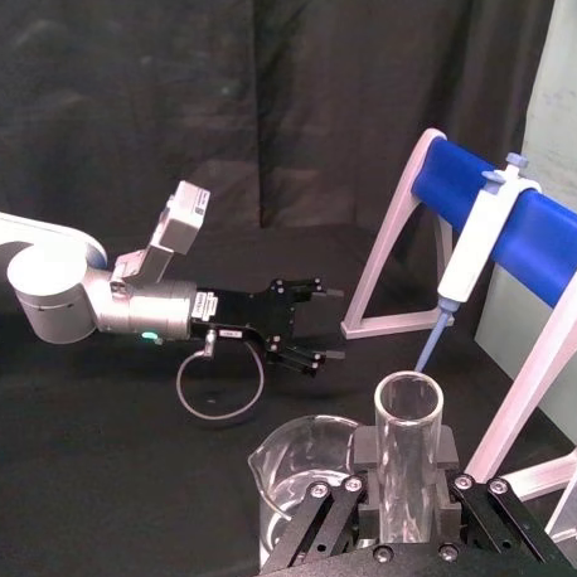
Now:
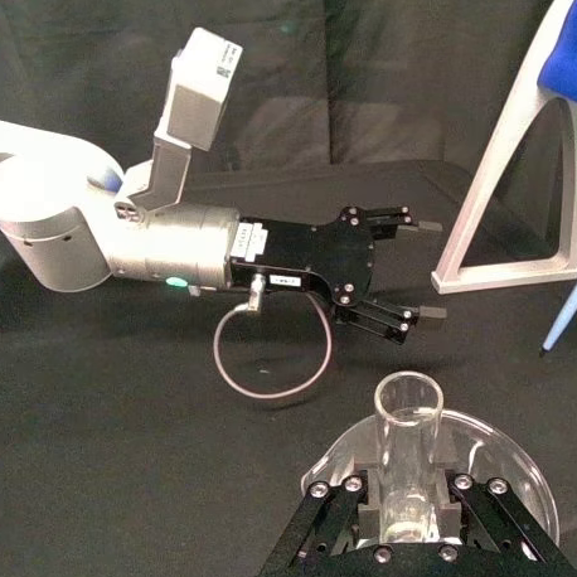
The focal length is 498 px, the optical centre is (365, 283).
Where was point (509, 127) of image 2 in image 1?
[394, 218]
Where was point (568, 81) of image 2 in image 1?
[427, 194]
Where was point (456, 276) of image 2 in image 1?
[359, 325]
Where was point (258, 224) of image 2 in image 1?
[211, 293]
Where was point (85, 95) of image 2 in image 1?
[48, 169]
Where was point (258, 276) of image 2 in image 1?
[211, 331]
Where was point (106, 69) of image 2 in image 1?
[69, 149]
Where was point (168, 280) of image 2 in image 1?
[143, 334]
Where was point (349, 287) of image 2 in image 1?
[277, 338]
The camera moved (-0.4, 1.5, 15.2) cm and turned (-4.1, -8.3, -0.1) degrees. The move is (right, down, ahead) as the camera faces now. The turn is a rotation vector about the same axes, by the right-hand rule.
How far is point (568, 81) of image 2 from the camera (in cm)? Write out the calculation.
Match in image 1: (427, 194)
Lens distortion: small
Corrected for the turn = (427, 194) rotated by (4.1, 8.3, 0.1) degrees = (504, 154)
Shift in y = 154 - 81 = 73 px
Pixels from centre = 154 - 283 = -129 px
Depth = (focal length * move down - pixels from centre * move ahead) / shift = (498 * 1.5 - (-129) * 15.2) / 73 = (747 - (-1960.8)) / 73 = 2707.8 / 73 = 37.1 cm
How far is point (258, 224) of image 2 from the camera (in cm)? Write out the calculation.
Match in image 1: (211, 293)
Lens distortion: small
Corrected for the turn = (211, 293) rotated by (4.1, 8.3, 0.1) degrees = (287, 257)
Shift in y = 257 - 224 = 33 px
Pixels from centre = 257 - 283 = -26 px
Depth = (focal length * move down - pixels from centre * move ahead) / shift = (498 * 1.5 - (-26) * 15.2) / 33 = (747 - (-395.2)) / 33 = 1142.2 / 33 = 34.6 cm
